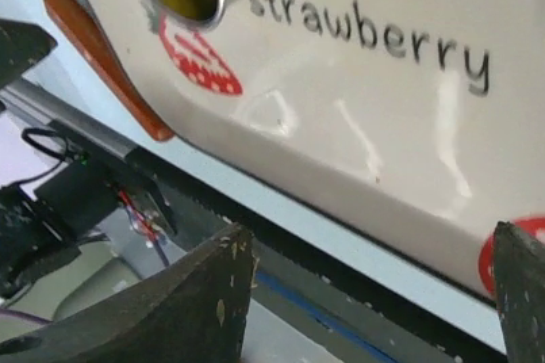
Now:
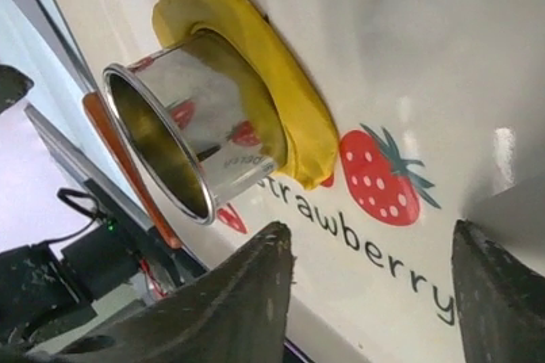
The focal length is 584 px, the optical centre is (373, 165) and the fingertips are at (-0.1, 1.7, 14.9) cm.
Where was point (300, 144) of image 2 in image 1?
out of view
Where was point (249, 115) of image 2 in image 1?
out of view
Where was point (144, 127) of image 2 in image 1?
out of view
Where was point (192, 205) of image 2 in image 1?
[197, 9]
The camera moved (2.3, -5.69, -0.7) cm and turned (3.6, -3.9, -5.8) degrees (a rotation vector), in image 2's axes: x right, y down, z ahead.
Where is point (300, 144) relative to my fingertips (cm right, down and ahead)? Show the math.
Match in image 1: out of view, so can't triangulate
Estimated depth ≈ 18.5 cm
Right of the camera = (x − centre x) × depth ÷ focal length = (300 − 373) × 18.5 ÷ 584 = -2.3 cm
Down from the camera = (y − centre y) × depth ÷ focal length = (144 − 165) × 18.5 ÷ 584 = -0.7 cm
Offset = (right, down, depth) − fingertips = (-2.3, -0.7, 18.5) − (-0.1, 1.7, 14.9) = (-2.2, -2.4, 3.6) cm
Between the fingers? no
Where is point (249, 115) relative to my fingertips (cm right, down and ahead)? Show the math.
Match in image 1: out of view, so can't triangulate
Estimated depth ≈ 18.3 cm
Right of the camera = (x − centre x) × depth ÷ focal length = (249 − 373) × 18.3 ÷ 584 = -3.9 cm
Down from the camera = (y − centre y) × depth ÷ focal length = (115 − 165) × 18.3 ÷ 584 = -1.6 cm
Offset = (right, down, depth) − fingertips = (-3.9, -1.6, 18.3) − (-0.1, 1.7, 14.9) = (-3.8, -3.3, 3.4) cm
Between the fingers? no
